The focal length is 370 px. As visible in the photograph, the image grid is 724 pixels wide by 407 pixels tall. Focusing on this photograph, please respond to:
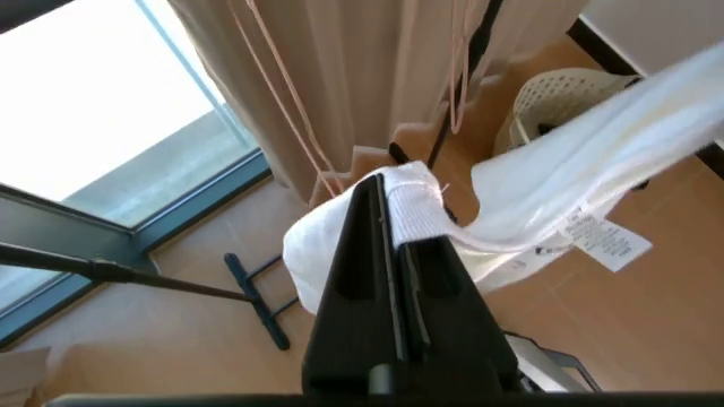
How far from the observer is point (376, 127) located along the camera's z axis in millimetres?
1274

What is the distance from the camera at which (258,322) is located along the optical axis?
1.255 m

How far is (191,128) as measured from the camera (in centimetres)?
110.3

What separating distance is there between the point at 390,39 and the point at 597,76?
77.3 centimetres

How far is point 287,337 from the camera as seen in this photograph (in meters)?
1.239

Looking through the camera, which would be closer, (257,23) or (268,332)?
(257,23)

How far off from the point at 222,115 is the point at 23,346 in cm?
104.7

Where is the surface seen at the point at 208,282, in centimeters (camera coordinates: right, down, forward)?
(-52.9, 28.0, 128.8)

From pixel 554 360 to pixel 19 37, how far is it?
139.7 centimetres

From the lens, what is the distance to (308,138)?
3.496ft

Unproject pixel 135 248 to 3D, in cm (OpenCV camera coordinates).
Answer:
(-77.7, 15.9, 126.7)

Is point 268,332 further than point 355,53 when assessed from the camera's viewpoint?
Yes

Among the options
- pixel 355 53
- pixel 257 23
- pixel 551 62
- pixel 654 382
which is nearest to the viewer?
pixel 257 23

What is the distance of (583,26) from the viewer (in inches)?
59.85

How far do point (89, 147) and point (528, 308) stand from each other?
1.413 metres

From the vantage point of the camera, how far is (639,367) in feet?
3.894

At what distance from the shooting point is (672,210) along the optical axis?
1.375 m

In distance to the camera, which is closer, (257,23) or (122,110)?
(257,23)

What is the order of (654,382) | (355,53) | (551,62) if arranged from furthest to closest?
(551,62), (654,382), (355,53)

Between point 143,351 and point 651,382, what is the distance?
1.668 m

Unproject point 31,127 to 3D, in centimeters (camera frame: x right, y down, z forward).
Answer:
(-72.9, -16.6, 81.1)

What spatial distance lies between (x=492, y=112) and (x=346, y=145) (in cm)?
68.0

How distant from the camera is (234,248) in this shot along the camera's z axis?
1325mm
